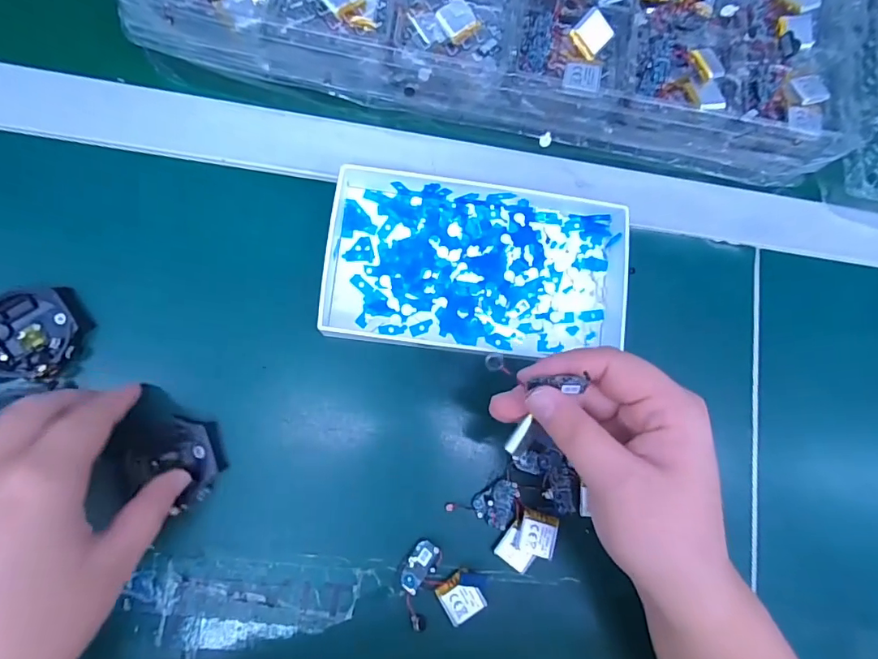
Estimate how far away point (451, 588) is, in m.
0.271
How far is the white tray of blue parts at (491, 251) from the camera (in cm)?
29.7
